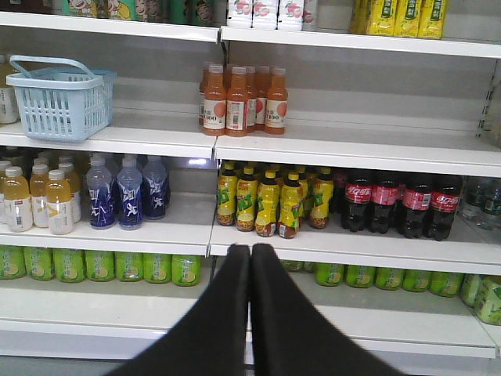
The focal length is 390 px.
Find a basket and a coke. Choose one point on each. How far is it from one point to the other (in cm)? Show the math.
Basket: at (63, 102), depth ≈ 92.3 cm
Coke: at (439, 218), depth ≈ 120.2 cm
Gap in the image plane ≈ 106.8 cm
Depth gap = 120.2 − 92.3 = 27.9 cm
Total distance = √(gap in the image plane² + depth gap²) = √(106.8² + 27.9²) = 110.4 cm
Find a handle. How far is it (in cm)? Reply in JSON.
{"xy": [16, 58], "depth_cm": 90.2}
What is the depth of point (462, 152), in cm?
112.4
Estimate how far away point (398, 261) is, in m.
1.122
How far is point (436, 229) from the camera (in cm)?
121.7
